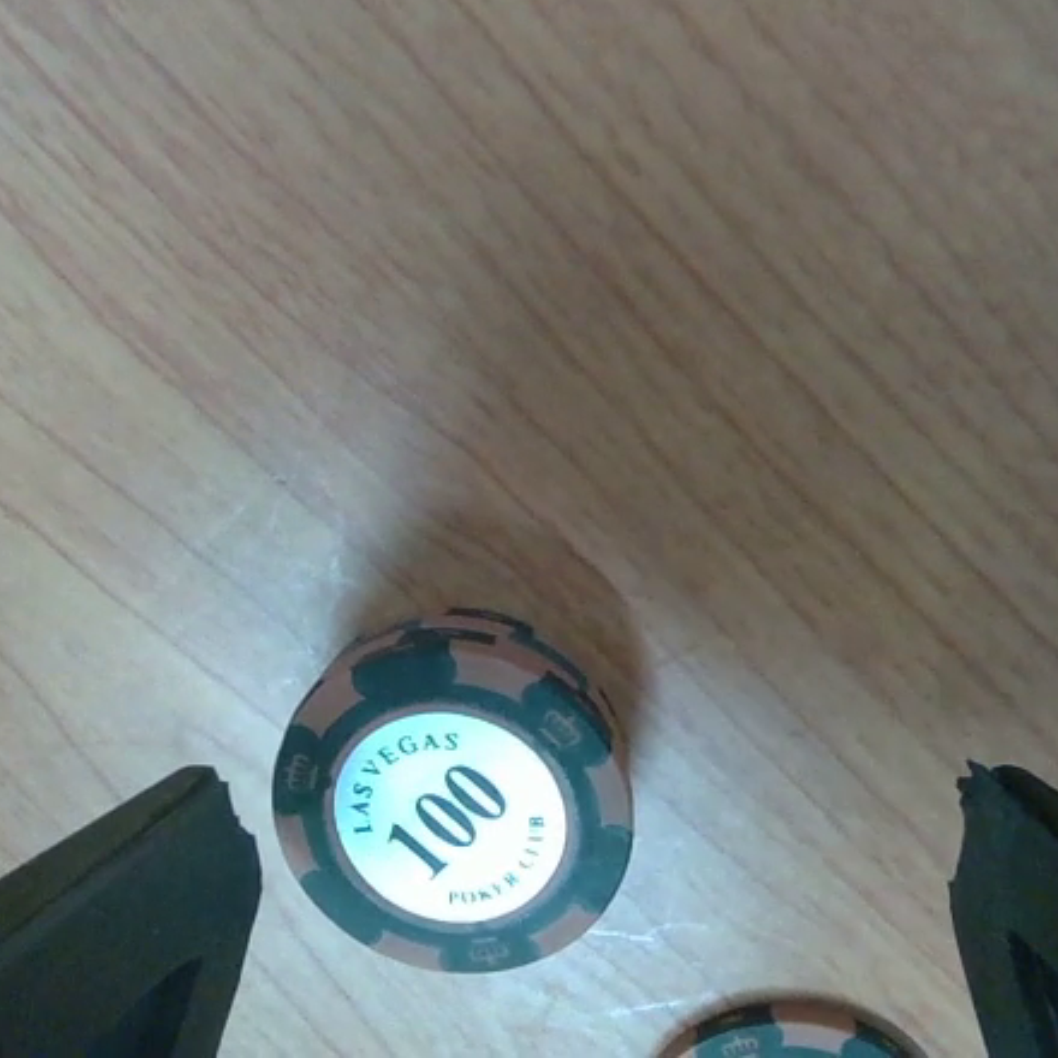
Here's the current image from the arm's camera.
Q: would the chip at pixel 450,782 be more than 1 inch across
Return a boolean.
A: True
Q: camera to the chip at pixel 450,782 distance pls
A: 10 centimetres.
